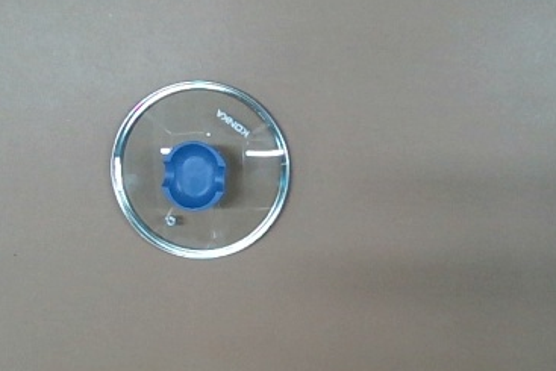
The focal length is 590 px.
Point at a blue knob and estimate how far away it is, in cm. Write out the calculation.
Position in the image: (193, 183)
Edge pixels: (193, 141), (193, 209)
Size in pixels = 209 − 141 = 68 px
True size ≈ 6.1 cm
Distance from the camera = focal length × true size / size in pixels = 590 × 6.1 / 68 = 52.9 cm
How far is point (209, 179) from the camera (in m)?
0.522
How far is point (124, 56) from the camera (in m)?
0.557
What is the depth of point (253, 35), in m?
0.549
